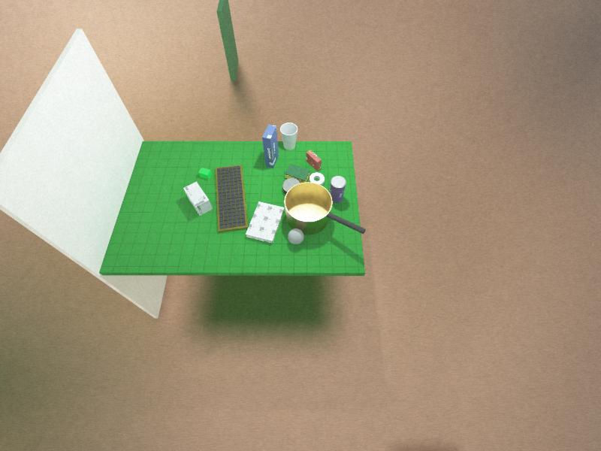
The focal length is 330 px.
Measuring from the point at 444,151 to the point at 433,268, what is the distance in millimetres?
1012

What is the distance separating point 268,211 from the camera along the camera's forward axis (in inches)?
57.69

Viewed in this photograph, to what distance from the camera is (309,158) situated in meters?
1.593

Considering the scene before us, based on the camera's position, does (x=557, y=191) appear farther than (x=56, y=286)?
Yes

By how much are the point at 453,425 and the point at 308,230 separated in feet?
4.032

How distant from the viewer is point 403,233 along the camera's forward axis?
218.4cm

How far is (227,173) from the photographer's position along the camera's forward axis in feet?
5.201

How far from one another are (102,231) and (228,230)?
510mm

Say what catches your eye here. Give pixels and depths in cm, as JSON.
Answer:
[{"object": "book", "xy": [265, 222], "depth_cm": 143.8}, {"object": "keyboard", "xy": [231, 198], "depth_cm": 151.0}, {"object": "box", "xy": [197, 198], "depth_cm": 143.9}, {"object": "ball", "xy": [295, 236], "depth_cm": 135.6}]

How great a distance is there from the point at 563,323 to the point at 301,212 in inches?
65.61

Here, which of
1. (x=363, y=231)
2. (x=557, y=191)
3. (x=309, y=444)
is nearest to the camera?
(x=363, y=231)

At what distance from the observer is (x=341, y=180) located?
1.429 m

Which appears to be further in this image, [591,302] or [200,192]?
[591,302]

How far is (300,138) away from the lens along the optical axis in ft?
8.585

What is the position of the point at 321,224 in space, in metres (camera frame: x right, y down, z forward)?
(0.090, -0.005, 1.386)

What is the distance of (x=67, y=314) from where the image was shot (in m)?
1.909

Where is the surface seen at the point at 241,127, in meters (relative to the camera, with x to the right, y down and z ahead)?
(-0.477, -0.793, 2.679)

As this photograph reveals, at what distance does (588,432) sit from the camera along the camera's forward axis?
5.314ft
